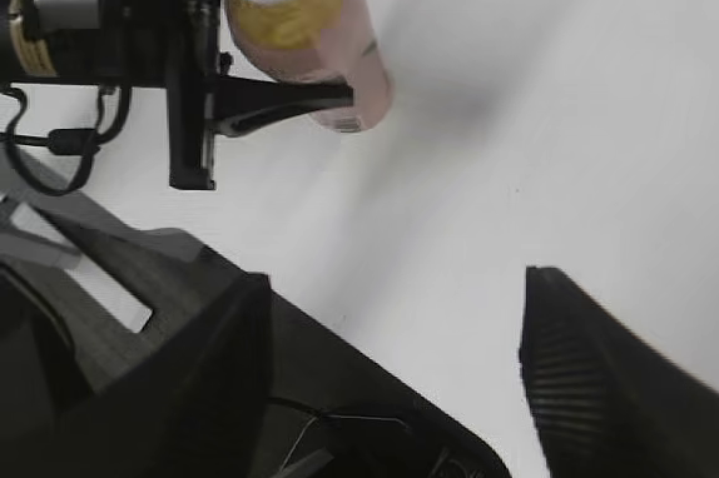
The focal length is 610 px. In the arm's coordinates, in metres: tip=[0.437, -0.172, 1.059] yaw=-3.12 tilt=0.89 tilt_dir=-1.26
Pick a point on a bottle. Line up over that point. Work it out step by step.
Bottle: at (332, 39)
Going straight down, the gripper lands at: (549, 410)
Offset right in the image ~ -0.067 m
Offset up in the image ~ 0.158 m
Image right, in the arm's axes = (cos(yaw), sin(yaw)) = (cos(-3.12), sin(-3.12)) = (-1.000, -0.022)
Image up, in the arm's axes = (-sin(yaw), cos(yaw)) = (0.022, -1.000)
Move = offset right * image right + offset up * image up = -0.067 * (-1.000, -0.022) + 0.158 * (0.022, -1.000) = (0.070, -0.157) m
Target = tip + move = (0.437, -0.172) + (0.070, -0.157) = (0.507, -0.329) m
Length of the move = sqrt(0.070**2 + (-0.157)**2) = 0.172 m
Lined up already (within 0.02 m)? 0.172 >= 0.02, so no
